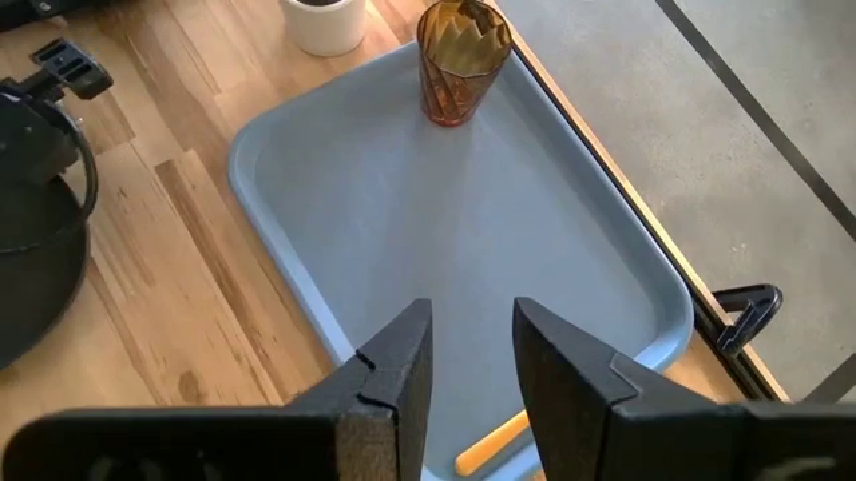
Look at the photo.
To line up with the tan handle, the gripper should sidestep right.
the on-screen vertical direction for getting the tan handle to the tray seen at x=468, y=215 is up
